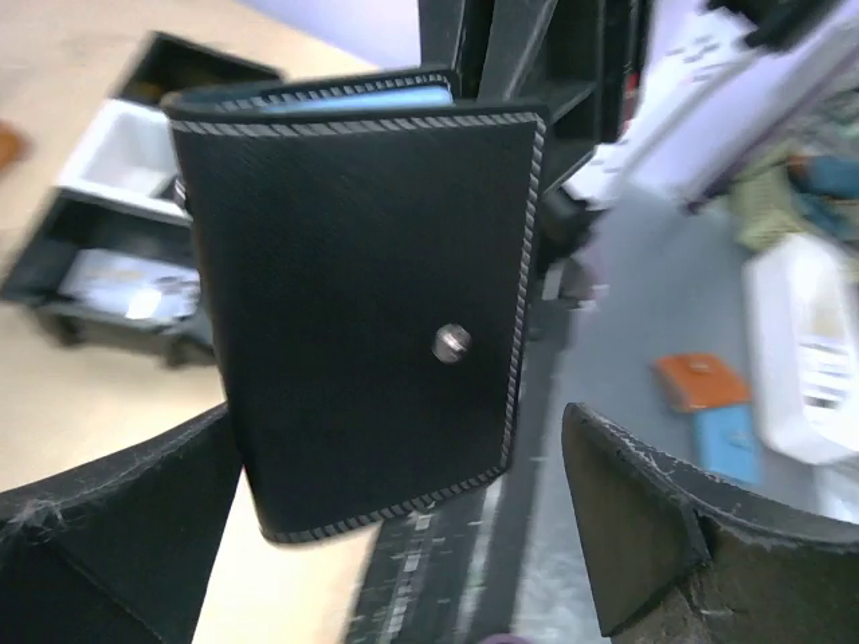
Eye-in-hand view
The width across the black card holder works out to 7cm.
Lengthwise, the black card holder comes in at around 10cm.
